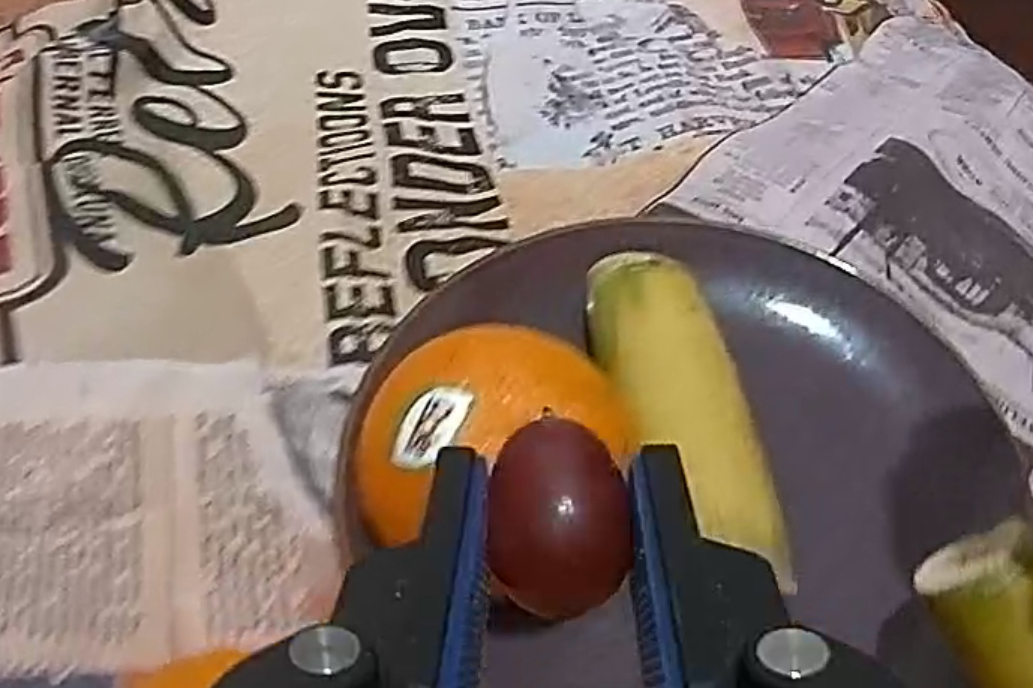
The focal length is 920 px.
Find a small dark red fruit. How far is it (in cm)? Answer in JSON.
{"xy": [559, 514], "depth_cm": 11.1}
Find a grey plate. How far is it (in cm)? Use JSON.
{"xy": [879, 387], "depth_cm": 27.6}
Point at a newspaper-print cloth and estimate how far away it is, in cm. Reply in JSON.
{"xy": [204, 207], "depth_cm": 33.5}
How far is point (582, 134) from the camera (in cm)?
40.5
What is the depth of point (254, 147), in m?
0.38
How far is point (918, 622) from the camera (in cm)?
22.3
